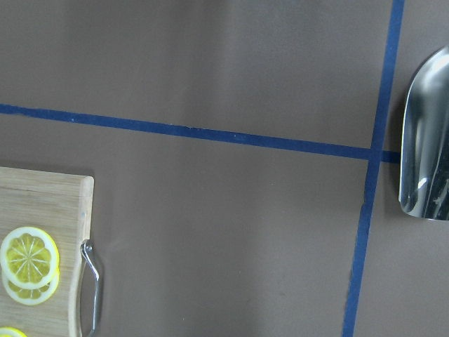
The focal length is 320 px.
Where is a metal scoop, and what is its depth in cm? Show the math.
Location: (424, 154)
Edge pixels: (424, 63), (424, 217)
Span in pixels = 217 - 63 = 154 px
Actual span: about 12.6 cm
Distance = focal length * actual span / span in pixels = 320 * 12.6 / 154 = 26.2 cm
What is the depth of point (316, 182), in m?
0.290
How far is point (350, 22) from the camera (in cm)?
28.2
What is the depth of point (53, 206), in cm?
30.1
